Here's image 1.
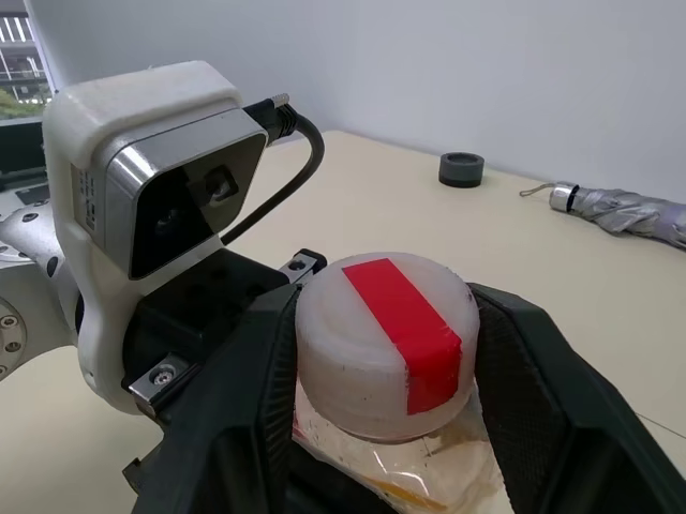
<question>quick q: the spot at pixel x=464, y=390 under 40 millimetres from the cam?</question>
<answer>no</answer>
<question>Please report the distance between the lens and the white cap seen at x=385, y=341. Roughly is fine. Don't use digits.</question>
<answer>seventy-nine millimetres</answer>
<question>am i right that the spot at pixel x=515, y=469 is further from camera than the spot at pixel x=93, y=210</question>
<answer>no</answer>
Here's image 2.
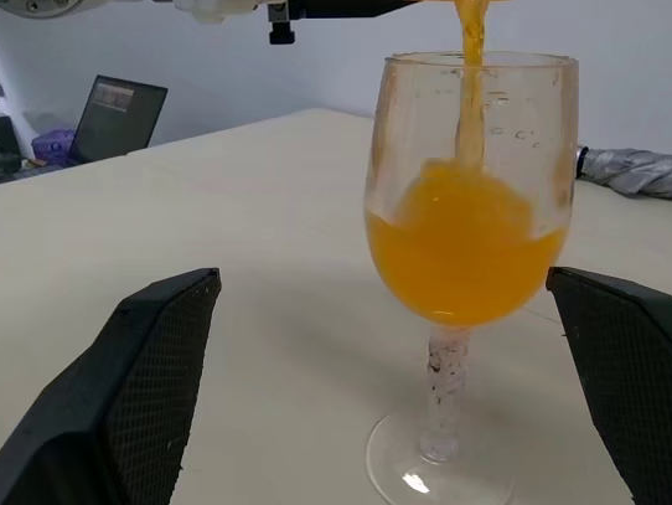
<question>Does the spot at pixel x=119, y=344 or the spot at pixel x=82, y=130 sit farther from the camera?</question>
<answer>the spot at pixel x=82, y=130</answer>
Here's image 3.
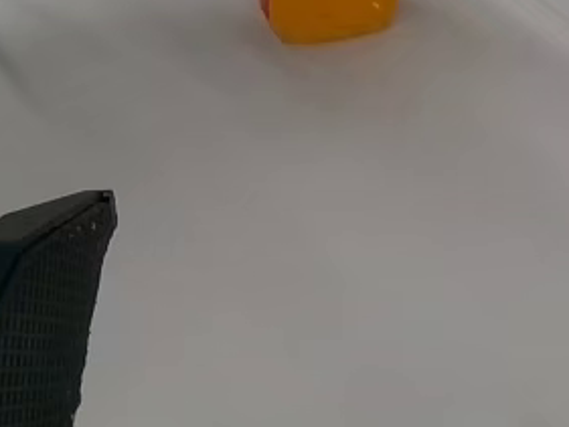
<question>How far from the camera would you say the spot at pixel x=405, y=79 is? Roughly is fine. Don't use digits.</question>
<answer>three hundred thirteen millimetres</answer>
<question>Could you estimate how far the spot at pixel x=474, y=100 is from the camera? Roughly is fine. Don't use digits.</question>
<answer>three hundred three millimetres</answer>
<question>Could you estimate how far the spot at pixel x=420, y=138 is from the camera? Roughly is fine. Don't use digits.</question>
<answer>two hundred eighty-nine millimetres</answer>
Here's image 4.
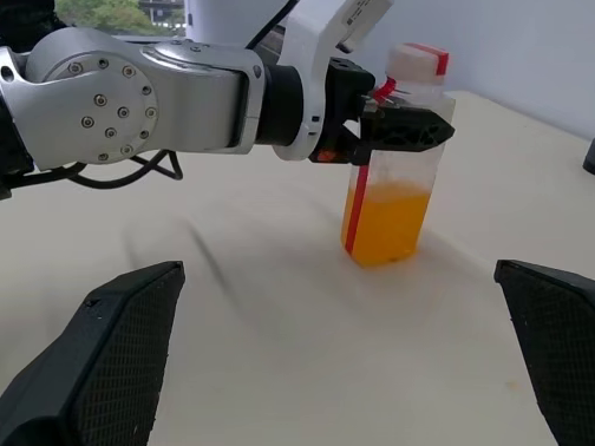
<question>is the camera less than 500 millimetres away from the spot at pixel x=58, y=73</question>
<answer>yes</answer>
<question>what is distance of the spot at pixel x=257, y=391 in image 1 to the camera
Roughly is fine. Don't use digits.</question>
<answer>sixty-three millimetres</answer>
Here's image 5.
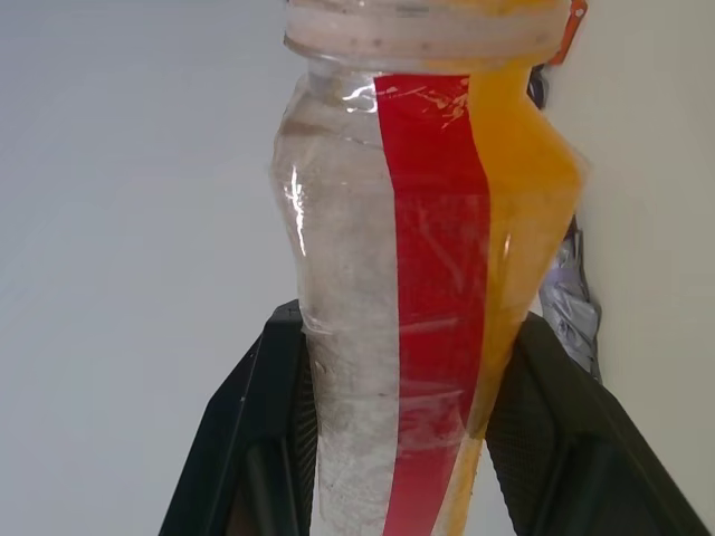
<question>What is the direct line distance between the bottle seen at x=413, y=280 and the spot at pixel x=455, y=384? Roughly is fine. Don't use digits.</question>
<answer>twenty-one millimetres</answer>
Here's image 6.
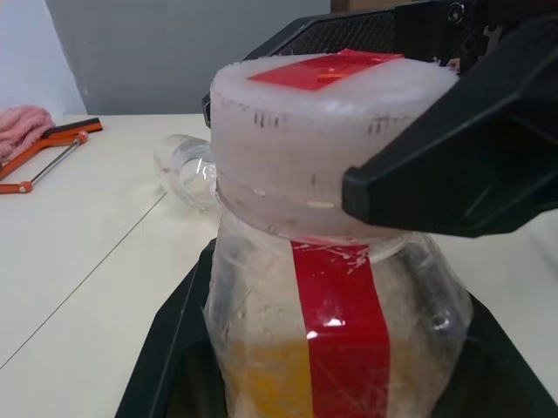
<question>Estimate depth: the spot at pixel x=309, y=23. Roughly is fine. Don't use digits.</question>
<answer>eighty-seven millimetres</answer>
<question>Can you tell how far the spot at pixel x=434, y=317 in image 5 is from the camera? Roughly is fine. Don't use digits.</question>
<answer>sixty-six millimetres</answer>
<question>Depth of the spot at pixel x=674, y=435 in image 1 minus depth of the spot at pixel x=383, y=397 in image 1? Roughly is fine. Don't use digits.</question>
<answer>one hundred eighty-two millimetres</answer>
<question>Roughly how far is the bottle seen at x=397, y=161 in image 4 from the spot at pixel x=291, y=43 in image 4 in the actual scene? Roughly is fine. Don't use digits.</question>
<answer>one hundred three millimetres</answer>
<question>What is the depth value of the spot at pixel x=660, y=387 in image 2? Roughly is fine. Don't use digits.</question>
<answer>seventy millimetres</answer>
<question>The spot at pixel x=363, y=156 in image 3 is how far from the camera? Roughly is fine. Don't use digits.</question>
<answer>two hundred eighty-two millimetres</answer>
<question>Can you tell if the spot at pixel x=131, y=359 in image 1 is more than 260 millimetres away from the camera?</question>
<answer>no</answer>
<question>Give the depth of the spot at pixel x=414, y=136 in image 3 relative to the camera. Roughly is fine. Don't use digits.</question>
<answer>two hundred ninety millimetres</answer>
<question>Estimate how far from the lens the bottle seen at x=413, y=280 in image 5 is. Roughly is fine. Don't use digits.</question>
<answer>sixty-four millimetres</answer>
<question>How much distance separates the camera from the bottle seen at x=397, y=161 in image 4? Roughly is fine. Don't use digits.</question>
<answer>three hundred twelve millimetres</answer>
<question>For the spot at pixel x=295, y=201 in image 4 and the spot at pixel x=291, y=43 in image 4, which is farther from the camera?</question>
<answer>the spot at pixel x=295, y=201 in image 4</answer>
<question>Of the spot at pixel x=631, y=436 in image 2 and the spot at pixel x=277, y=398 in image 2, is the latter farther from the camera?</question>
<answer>yes</answer>
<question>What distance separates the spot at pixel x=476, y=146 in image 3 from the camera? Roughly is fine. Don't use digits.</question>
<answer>two hundred eighty-five millimetres</answer>
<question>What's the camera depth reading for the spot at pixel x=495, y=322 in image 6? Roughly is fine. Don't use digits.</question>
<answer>sixty-five millimetres</answer>
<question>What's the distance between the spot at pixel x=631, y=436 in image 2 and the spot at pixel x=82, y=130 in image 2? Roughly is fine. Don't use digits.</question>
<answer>one thousand one hundred five millimetres</answer>
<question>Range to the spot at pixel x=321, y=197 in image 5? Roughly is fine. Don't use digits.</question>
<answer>sixty-two millimetres</answer>
